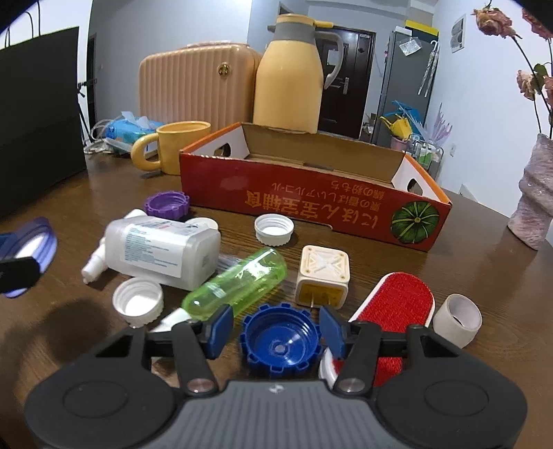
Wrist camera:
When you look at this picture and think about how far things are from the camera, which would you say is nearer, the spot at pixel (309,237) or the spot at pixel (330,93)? The spot at pixel (309,237) sits closer.
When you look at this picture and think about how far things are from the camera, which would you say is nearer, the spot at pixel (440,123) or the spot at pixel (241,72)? The spot at pixel (241,72) sits closer.
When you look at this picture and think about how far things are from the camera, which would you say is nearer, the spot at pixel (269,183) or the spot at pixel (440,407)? The spot at pixel (440,407) sits closer.
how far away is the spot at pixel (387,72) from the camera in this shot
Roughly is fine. 216 centimetres or so.
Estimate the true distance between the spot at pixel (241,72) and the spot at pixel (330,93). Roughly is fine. Straight line: 429 centimetres.
